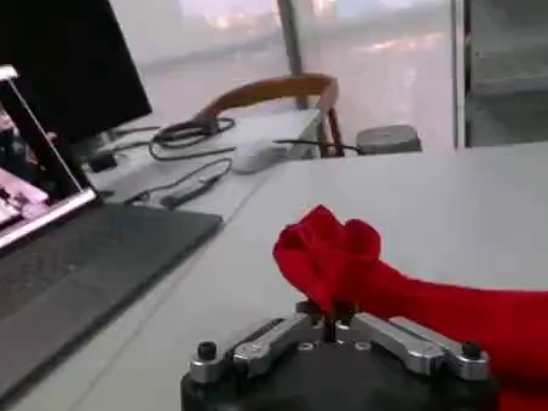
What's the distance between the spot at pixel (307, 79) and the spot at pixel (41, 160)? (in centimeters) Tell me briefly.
It comes to 130.0 centimeters.
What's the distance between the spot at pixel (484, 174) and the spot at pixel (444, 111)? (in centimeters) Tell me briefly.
It comes to 141.0 centimeters.
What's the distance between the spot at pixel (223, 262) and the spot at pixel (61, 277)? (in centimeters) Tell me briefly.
It comes to 18.2 centimeters.
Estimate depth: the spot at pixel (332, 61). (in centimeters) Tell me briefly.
Estimated at 183.7 centimeters.
